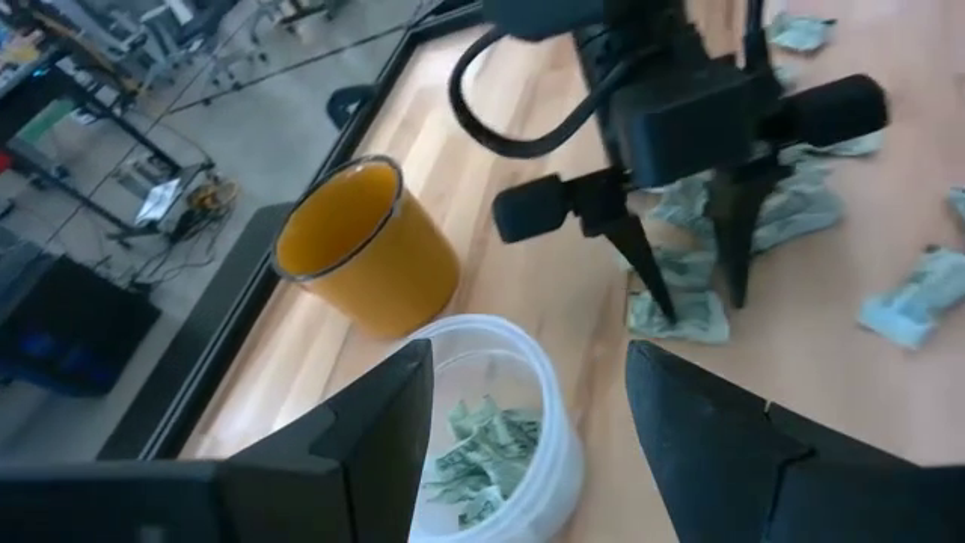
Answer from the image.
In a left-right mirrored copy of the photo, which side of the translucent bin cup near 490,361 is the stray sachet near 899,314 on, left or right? left
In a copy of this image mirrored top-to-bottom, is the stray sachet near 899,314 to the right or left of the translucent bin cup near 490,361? right
